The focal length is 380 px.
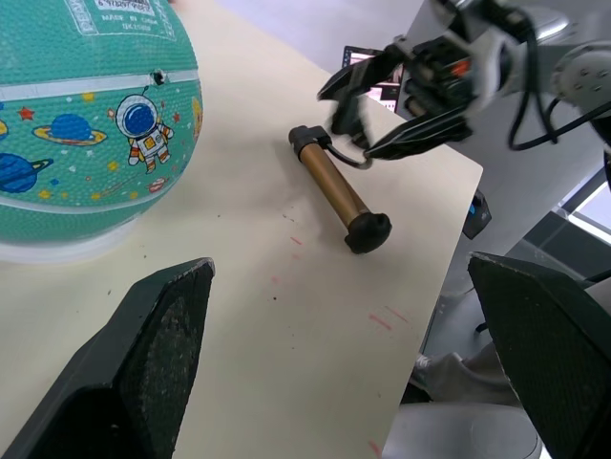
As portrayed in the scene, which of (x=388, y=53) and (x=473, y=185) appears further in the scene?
(x=473, y=185)

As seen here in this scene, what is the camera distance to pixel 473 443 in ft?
1.199

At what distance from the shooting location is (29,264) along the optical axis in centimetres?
21.9

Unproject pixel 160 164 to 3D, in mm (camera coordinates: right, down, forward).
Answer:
(-76, -33, 197)

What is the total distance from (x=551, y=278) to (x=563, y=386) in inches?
0.79

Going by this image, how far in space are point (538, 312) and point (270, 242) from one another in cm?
24.8

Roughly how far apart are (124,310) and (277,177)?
323mm

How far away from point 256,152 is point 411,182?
0.205m

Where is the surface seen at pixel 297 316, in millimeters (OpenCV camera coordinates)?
(-6, 62, 263)

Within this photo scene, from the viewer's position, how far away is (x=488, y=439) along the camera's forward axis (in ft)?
1.183

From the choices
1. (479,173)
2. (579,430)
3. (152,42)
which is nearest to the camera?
(579,430)

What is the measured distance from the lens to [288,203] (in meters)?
0.359

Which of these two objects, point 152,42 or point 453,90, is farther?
point 453,90

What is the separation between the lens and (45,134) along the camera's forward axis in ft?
0.484

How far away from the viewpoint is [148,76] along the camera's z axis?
0.573 ft

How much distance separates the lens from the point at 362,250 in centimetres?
33.9

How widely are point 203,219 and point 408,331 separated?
0.606ft

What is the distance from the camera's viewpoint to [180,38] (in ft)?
0.655

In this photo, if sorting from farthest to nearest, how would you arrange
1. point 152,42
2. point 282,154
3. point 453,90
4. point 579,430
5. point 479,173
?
point 479,173 → point 282,154 → point 453,90 → point 152,42 → point 579,430

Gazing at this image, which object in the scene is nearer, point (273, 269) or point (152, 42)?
point (152, 42)

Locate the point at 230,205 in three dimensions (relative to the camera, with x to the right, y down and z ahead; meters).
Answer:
(-0.066, -0.020, 0.326)

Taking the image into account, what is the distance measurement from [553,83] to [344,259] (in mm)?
237

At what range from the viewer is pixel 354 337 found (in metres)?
0.270
